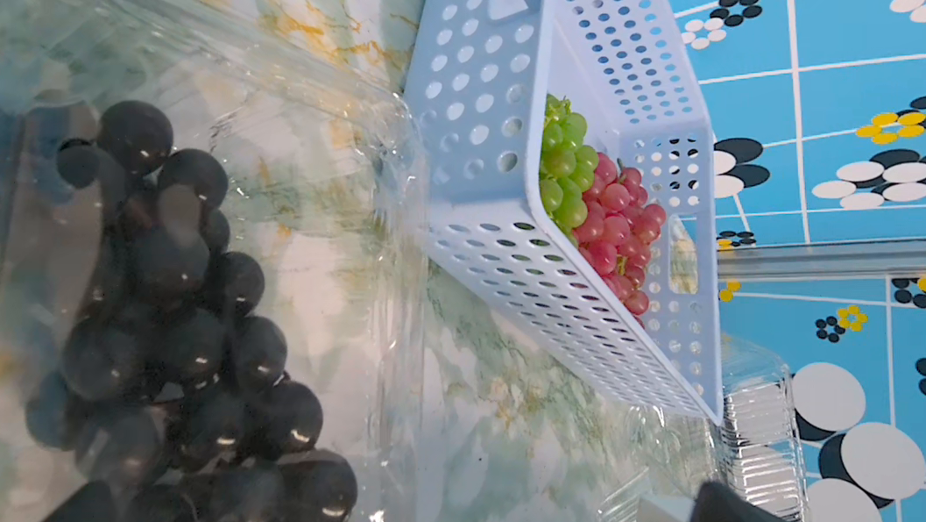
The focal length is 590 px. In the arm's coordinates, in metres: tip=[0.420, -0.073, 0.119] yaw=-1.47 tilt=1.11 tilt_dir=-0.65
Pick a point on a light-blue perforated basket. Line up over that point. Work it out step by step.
Light-blue perforated basket: at (486, 68)
Going straight down, the gripper lands at: (132, 460)
Offset right in the picture: about 0.132 m
Offset up in the picture: about 0.132 m
Picture right, in the arm's axes = (cos(yaw), sin(yaw)) = (cos(-1.47), sin(-1.47)) = (0.101, -0.995)
Picture up, in the arm's axes = (-sin(yaw), cos(yaw)) = (0.995, 0.101)
Move = offset right * picture right + offset up * picture up = 0.132 * (0.101, -0.995) + 0.132 * (0.995, 0.101) = (0.145, -0.118) m
Goal = tip + move = (0.420, -0.073) + (0.145, -0.118) = (0.565, -0.191) m
Length of the move = sqrt(0.145^2 + (-0.118)^2) = 0.187 m
Lined up to begin with (within 0.02 m)? 0.187 >= 0.02, so no
